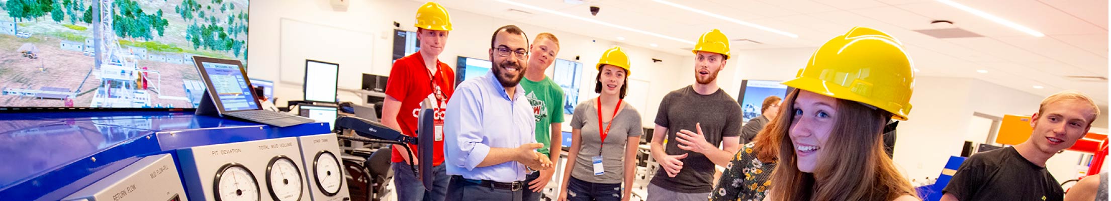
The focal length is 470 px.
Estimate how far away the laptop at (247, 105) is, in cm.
127.5
